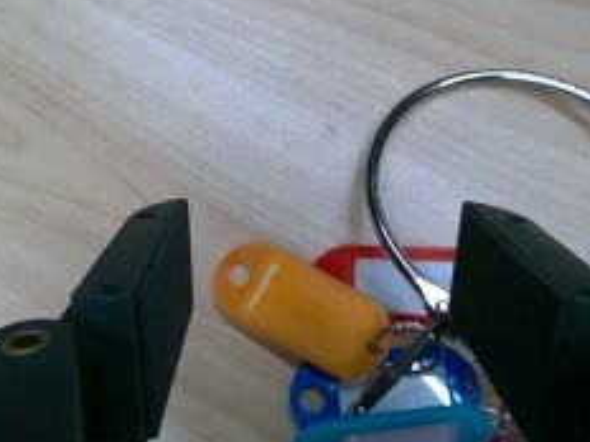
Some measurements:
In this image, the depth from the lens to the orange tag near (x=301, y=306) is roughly 13.9 cm.
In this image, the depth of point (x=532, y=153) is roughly 16.3 cm.
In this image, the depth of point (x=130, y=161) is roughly 15.1 cm.
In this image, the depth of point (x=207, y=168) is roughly 15.3 cm.
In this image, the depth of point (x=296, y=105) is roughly 16.0 cm.
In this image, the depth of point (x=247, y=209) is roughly 15.1 cm.
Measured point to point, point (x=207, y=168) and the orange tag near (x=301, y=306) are 4.6 cm apart.
